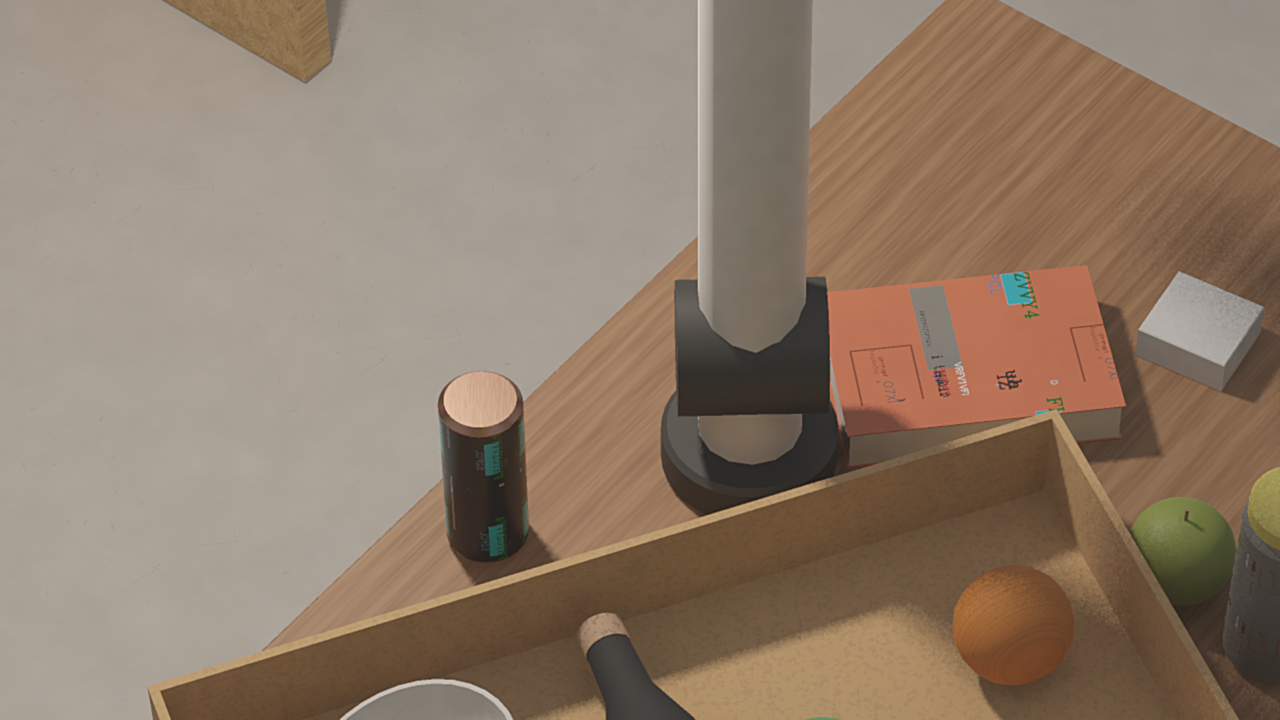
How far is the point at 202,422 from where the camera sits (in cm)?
356.1

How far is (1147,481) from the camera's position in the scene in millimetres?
2678

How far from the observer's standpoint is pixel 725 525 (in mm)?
2571

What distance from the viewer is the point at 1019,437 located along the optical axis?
261.8 centimetres

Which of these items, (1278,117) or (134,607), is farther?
(1278,117)

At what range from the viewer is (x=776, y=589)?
2619mm

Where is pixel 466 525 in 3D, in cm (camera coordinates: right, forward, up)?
(-11.0, 260.9, -10.5)

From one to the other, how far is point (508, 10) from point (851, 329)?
123.6 cm

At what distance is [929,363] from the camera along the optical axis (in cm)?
270.1

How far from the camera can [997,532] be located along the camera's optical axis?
2648 mm

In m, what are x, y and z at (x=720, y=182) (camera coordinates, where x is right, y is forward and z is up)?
(0.048, 2.480, 0.107)

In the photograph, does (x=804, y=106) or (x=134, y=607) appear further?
(x=134, y=607)

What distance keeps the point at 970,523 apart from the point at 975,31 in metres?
0.45

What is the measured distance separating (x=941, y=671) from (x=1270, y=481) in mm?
243

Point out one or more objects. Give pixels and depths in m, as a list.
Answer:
- book [968,361]: 2.702 m
- box [1199,331]: 2.726 m

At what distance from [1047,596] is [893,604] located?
123 mm

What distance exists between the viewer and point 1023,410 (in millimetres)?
2674

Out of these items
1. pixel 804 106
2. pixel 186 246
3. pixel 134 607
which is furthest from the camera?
pixel 186 246
